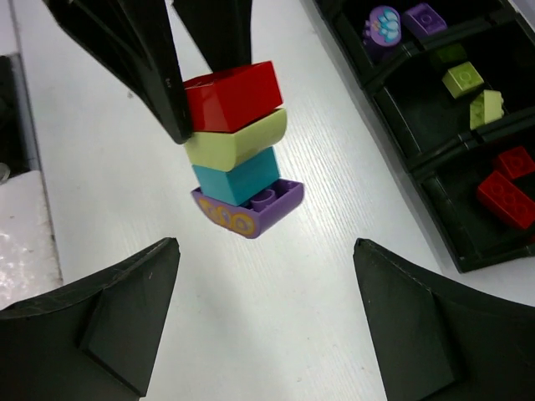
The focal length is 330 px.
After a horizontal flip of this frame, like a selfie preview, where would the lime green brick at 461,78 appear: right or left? left
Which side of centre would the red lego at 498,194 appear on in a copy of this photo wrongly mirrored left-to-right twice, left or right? right
